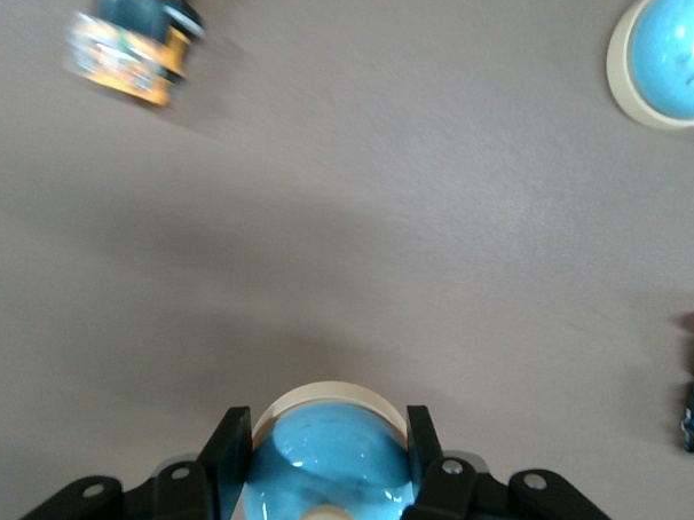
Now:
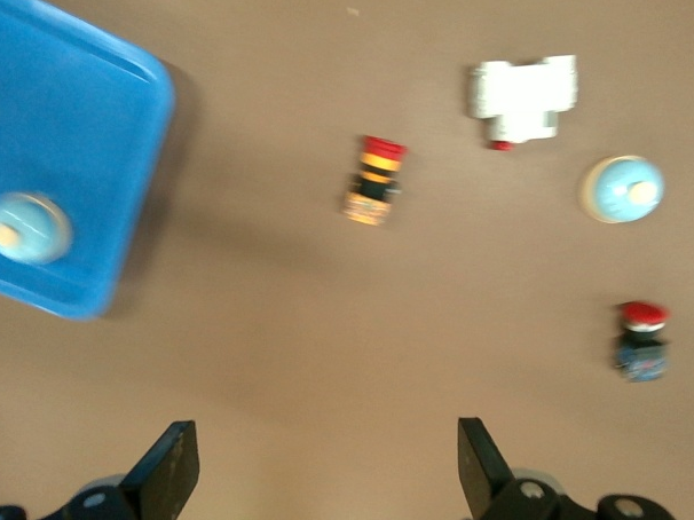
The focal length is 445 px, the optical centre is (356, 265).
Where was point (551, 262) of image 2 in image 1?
[542, 216]
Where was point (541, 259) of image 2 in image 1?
[521, 208]
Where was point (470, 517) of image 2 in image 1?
on the gripper
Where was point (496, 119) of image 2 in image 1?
out of view
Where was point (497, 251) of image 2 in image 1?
[428, 186]
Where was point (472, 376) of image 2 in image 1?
hidden
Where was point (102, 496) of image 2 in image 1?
on the gripper
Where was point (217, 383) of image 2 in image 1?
out of view
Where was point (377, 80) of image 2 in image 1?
out of view
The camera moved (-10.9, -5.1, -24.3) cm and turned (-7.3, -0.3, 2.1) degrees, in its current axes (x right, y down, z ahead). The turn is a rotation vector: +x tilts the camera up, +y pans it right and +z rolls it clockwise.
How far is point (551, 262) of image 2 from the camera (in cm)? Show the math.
Match in image 1: (542, 216)
Lens distortion: small
With the camera's turn undone = (542, 216) rotated by (7.3, 0.3, -2.1) degrees = (546, 150)
Disparity in y = 150 - 262 = -112 px
Pixels from centre = 150 - 265 = -115 px
Depth = (focal length * move down - pixels from centre * move ahead) / disparity = (445 * (-5.1) - (-115) * (-24.3)) / (-112) = (-2269.5 - 2794.5) / (-112) = -5064 / (-112) = 45.2 cm
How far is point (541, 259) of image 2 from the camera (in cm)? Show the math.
Match in image 1: (521, 208)
Lens distortion: small
With the camera's turn undone = (521, 208) rotated by (7.3, 0.3, -2.1) degrees = (525, 143)
Disparity in y = 143 - 259 = -116 px
Pixels from centre = 143 - 265 = -122 px
Depth = (focal length * move down - pixels from centre * move ahead) / disparity = (445 * (-5.1) - (-122) * (-24.3)) / (-116) = (-2269.5 - 2964.6) / (-116) = -5234.1 / (-116) = 45.1 cm
